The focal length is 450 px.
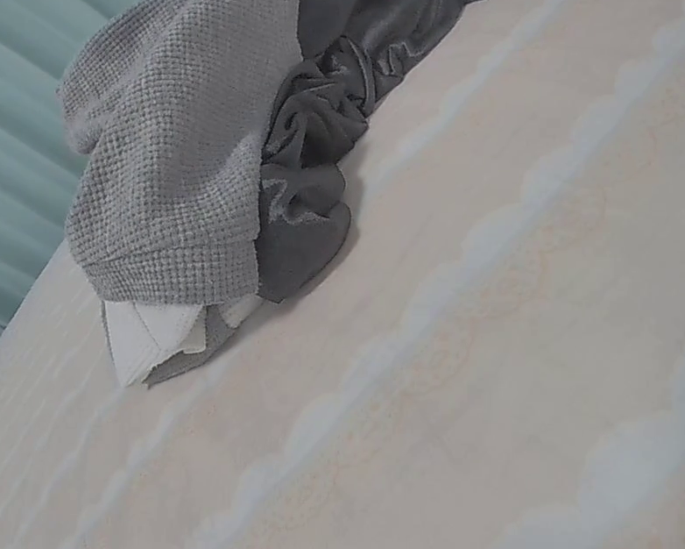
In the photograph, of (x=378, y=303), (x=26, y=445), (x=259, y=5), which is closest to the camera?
(x=378, y=303)

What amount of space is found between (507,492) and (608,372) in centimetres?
3.6

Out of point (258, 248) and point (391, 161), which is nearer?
point (258, 248)

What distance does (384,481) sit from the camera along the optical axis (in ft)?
0.375

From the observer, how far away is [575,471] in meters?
0.089

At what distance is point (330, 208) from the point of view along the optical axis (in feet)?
0.653

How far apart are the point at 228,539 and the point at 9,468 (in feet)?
1.227

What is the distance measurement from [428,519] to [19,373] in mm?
659

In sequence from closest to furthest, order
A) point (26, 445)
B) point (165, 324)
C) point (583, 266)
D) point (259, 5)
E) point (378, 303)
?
1. point (583, 266)
2. point (378, 303)
3. point (165, 324)
4. point (259, 5)
5. point (26, 445)

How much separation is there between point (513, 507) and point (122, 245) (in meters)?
0.154

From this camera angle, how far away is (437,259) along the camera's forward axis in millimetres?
157

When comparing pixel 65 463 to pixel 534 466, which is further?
pixel 65 463

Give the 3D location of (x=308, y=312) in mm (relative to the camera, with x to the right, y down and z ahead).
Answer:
(-13, 15, 182)

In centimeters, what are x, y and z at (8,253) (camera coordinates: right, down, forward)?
(-105.0, -13.2, 125.5)

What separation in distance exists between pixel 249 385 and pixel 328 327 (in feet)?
0.135

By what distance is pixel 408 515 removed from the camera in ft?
0.341

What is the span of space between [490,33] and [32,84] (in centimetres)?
135.0

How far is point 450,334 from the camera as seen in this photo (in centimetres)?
13.4

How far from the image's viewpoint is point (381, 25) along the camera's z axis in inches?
10.03

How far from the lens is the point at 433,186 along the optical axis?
0.602 feet

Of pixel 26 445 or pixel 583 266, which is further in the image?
pixel 26 445

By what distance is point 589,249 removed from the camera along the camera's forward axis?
124 millimetres

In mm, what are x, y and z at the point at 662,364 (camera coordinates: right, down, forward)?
(72, 15, 93)
